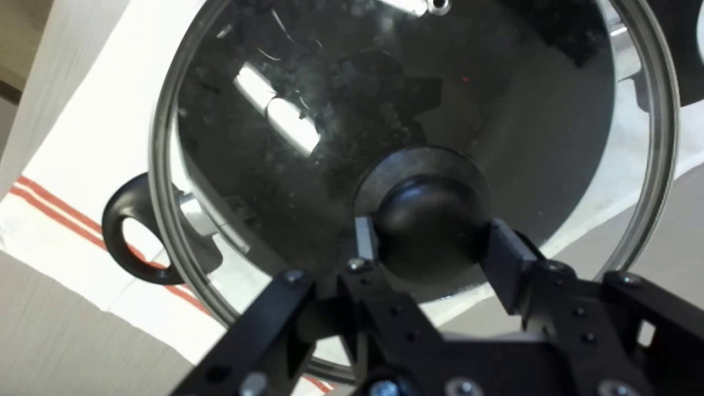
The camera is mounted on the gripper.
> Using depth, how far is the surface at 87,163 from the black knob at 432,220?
34.5 cm
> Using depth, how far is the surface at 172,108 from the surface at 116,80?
17.5 cm
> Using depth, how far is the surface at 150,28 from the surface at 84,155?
13.6 cm
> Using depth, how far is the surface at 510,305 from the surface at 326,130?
12.3 cm
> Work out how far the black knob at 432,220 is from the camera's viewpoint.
16.0 cm
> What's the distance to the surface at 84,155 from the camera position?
36.4 cm
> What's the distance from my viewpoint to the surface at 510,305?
14.0 cm
